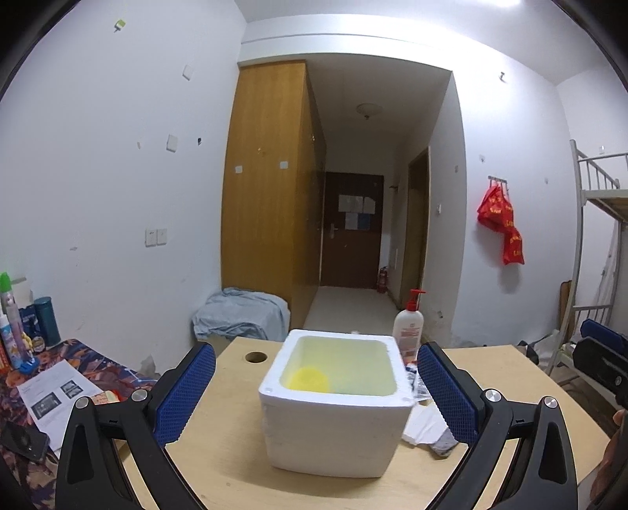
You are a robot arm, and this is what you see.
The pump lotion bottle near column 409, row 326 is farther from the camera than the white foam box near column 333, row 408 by 13.1 inches.
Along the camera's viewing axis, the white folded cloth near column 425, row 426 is 13.2 inches out.
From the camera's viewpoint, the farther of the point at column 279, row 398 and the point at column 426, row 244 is the point at column 426, row 244.
